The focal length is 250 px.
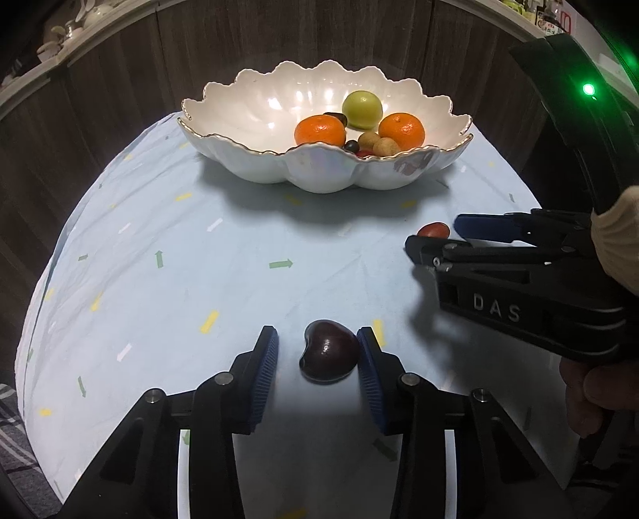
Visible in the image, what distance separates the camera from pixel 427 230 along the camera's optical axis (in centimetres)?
15.7

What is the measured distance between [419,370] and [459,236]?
113 millimetres

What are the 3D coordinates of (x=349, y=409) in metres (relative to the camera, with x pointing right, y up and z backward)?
(0.016, -0.067, -0.106)

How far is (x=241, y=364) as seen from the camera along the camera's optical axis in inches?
3.55

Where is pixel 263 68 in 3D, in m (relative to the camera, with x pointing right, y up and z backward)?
(-0.114, 0.443, -0.391)

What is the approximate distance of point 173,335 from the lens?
0.400ft

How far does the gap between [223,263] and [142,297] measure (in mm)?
63

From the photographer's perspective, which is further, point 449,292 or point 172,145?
point 172,145

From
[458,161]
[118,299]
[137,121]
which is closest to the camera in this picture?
[118,299]

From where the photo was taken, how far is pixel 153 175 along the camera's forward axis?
208 millimetres

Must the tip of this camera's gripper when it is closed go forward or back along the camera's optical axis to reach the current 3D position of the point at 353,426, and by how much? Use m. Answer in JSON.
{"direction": "back", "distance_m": 0.030}

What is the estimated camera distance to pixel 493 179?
0.706 ft

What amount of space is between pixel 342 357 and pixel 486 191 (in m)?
0.229

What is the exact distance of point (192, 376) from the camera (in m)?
0.110

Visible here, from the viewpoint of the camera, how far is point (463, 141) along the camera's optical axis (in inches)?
5.34

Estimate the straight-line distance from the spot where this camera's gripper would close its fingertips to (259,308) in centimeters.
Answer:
3.5

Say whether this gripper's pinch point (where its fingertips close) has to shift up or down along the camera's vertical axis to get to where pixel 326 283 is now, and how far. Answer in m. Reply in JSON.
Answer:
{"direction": "up", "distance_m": 0.028}

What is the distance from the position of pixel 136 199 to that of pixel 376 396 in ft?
0.833

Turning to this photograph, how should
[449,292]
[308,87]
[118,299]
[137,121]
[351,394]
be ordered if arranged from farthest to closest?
[137,121], [308,87], [118,299], [351,394], [449,292]

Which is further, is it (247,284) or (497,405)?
(247,284)

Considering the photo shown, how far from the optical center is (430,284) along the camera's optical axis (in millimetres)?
146

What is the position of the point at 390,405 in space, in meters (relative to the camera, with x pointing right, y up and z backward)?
(0.024, -0.044, -0.069)

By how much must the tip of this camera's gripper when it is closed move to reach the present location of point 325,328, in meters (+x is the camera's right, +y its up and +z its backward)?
(0.005, 0.009, 0.020)

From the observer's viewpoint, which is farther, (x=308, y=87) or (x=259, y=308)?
(x=308, y=87)

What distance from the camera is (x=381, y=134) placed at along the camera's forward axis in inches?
8.08

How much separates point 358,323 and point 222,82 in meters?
0.587

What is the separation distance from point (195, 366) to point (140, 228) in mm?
132
